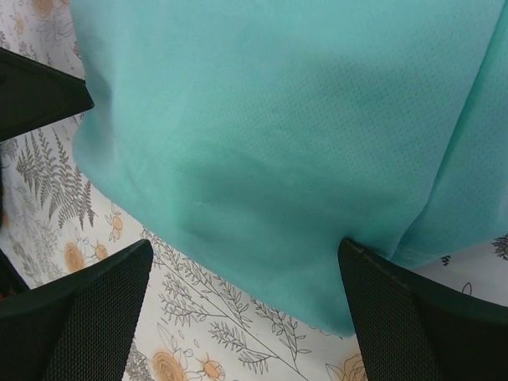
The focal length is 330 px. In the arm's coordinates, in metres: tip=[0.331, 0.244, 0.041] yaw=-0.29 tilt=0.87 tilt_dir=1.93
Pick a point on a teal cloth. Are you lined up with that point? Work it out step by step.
Teal cloth: pixel (265, 131)
Spot straight below the gripper: (249, 245)
Gap right in the picture ~ 0.013 m
Gap up in the picture ~ 0.051 m
Picture right, in the arm's axes = (cos(yaw), sin(yaw)) = (cos(-0.29), sin(-0.29)) = (0.958, -0.286)
Picture up, in the arm's axes = (-sin(yaw), cos(yaw)) = (0.286, 0.958)
Move = gap right * picture right + gap up * picture up = 0.013 * (0.958, -0.286) + 0.051 * (0.286, 0.958) = (0.027, 0.045) m
Goal = tip + move = (0.331, 0.244) + (0.027, 0.045) = (0.358, 0.289) m
Length of the move = sqrt(0.027**2 + 0.045**2) = 0.052 m
Lined up (within 0.02 m)? 0.052 >= 0.02, so no
